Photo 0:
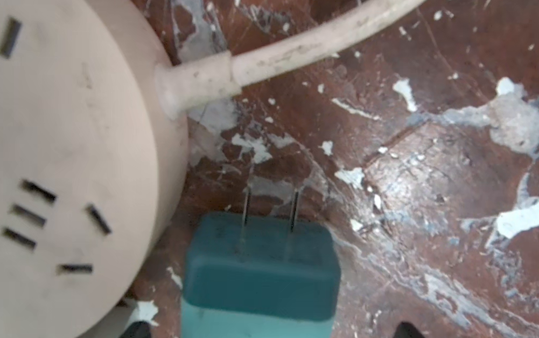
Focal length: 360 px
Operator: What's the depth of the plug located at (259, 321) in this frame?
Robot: Maybe 9.8 cm.
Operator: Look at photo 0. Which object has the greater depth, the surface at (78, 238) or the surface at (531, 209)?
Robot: The surface at (531, 209) is more distant.
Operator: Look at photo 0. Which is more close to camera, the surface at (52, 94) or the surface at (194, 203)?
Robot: The surface at (52, 94) is closer to the camera.
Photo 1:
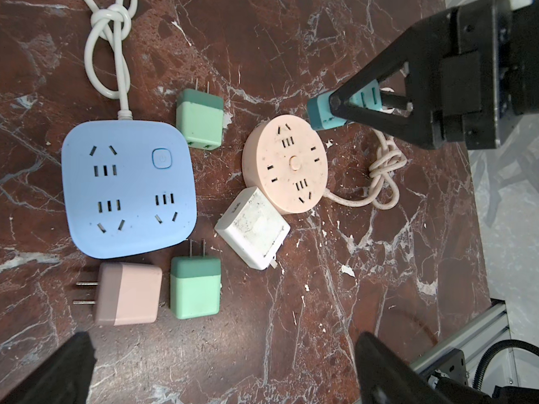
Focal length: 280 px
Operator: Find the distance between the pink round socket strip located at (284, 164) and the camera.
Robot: Roughly 29.9 cm.
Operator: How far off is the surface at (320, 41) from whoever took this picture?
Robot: Close to 38.9 cm.
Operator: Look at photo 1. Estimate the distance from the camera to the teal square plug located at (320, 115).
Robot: 23.9 cm, roughly.
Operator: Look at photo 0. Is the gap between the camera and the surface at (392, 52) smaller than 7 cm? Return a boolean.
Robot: False
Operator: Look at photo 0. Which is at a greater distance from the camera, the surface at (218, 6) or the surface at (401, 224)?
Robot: The surface at (401, 224), by depth.
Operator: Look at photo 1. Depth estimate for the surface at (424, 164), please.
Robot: It's 52.6 cm away.
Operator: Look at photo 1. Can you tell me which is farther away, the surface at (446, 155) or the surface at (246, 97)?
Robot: Farther: the surface at (446, 155)
